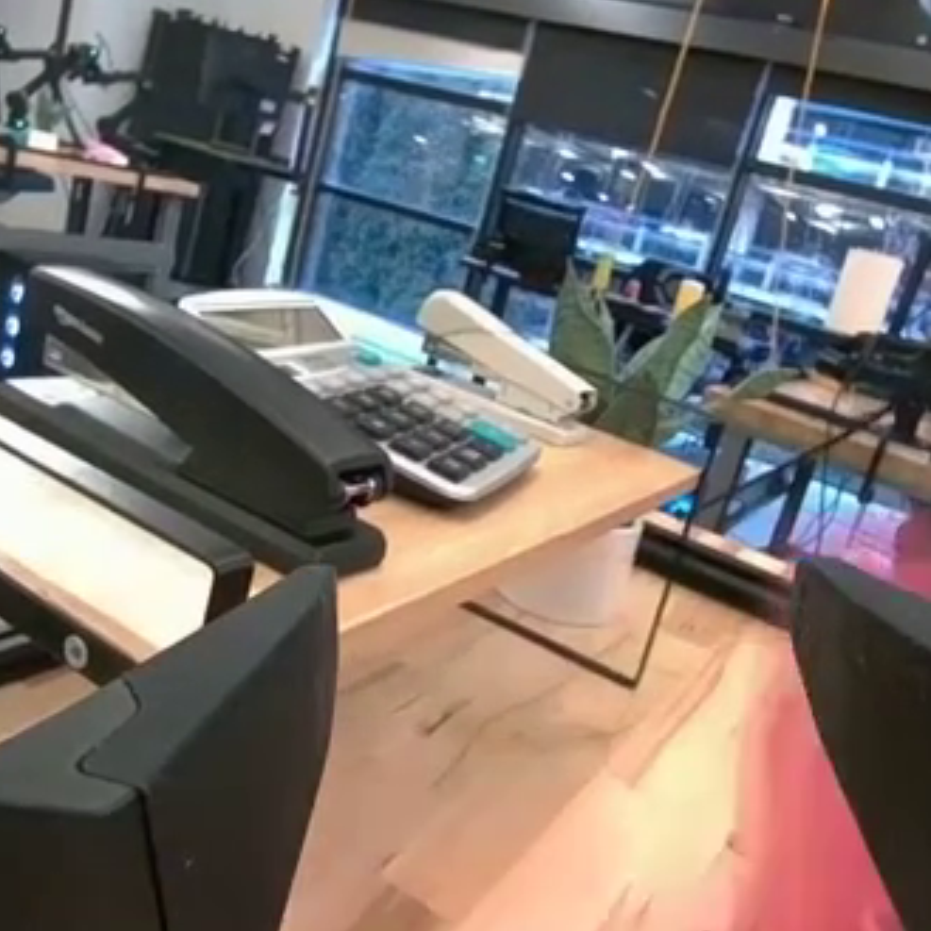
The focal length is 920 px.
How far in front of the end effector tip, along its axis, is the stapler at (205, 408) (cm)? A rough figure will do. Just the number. 18
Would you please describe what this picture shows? The picture shows a tilted view of an office in which a black stapler, a calculator and a white stapler rest on a wooden desk, with a plant, other desks and large windows behind them and two dark gripper fingers in the foreground.
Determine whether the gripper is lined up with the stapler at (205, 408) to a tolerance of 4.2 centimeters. No.
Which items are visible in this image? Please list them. Two staplers, calculator, desks, plant, monitor, windows, gripper fingers
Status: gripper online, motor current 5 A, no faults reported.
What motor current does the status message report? 5 A
